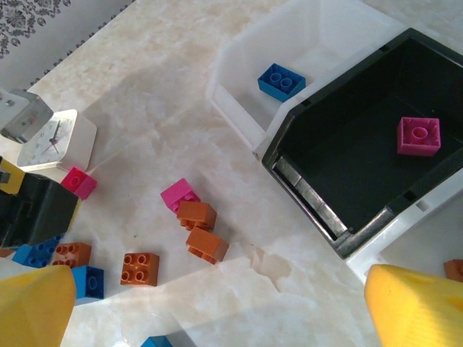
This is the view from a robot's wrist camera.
- Loading items starting from the right side of the image, is the pink lego near (418, 133) loaded before or after the blue lego near (281, 83)?
= before
- Splitting the image with a vertical line between the orange-brown lego near (139, 268) and the pink lego near (418, 133), is the pink lego near (418, 133) in the right or left part?
= right
- Suppose the orange-brown lego near (139, 268) and the blue lego near (281, 83) swapped spots. In the image, which side of the blue lego near (281, 83) would the orange-brown lego near (139, 268) then be on: left or right?
= right
